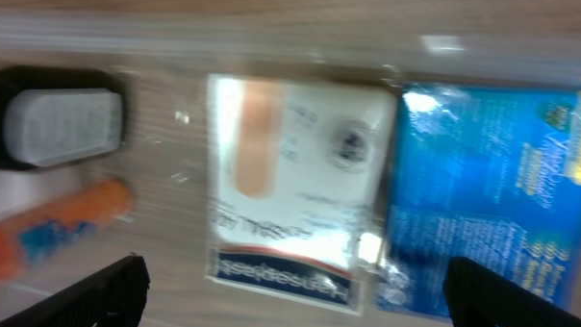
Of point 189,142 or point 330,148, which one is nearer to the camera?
point 330,148

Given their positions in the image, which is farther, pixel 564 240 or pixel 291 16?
pixel 291 16

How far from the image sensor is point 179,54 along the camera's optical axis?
18.5cm

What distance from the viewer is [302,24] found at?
0.548 feet

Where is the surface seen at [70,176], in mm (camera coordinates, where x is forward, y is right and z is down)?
(223, -158, 9)

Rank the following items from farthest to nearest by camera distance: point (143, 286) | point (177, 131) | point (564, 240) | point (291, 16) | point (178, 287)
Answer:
point (178, 287)
point (177, 131)
point (291, 16)
point (564, 240)
point (143, 286)

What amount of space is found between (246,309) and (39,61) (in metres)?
0.219

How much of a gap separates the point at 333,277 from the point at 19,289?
0.278m

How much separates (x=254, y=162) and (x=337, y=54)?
7.5 centimetres

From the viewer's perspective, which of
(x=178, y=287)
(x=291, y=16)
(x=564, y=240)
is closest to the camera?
(x=564, y=240)

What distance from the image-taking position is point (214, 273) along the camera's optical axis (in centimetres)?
16.2

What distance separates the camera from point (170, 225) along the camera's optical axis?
215 mm

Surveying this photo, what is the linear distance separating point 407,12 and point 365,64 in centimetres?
3.2

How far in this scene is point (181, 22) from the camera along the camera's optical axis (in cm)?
18.0

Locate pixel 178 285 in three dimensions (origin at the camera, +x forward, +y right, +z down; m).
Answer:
(0.226, -0.081, 0.088)

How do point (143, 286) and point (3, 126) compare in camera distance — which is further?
point (3, 126)

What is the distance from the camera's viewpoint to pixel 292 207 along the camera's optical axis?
0.140 meters

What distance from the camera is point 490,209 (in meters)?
0.128

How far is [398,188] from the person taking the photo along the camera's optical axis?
135 mm

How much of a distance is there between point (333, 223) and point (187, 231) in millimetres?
120

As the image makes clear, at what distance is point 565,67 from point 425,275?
120 millimetres

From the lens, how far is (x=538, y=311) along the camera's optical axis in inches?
2.38

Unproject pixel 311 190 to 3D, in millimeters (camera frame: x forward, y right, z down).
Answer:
(137, 9, 12)
